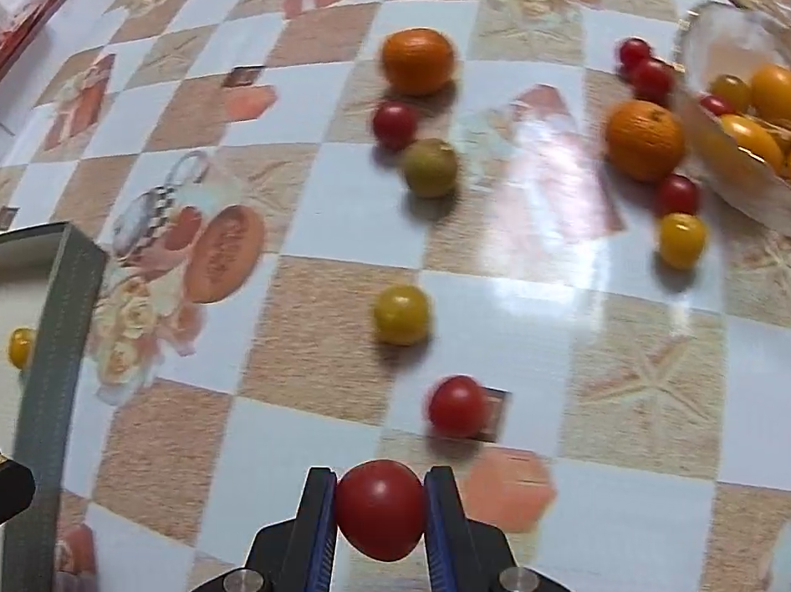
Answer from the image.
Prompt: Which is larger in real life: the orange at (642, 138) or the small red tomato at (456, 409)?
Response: orange

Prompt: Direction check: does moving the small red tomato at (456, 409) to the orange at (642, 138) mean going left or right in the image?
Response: right

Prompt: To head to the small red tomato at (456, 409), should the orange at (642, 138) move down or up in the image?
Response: down

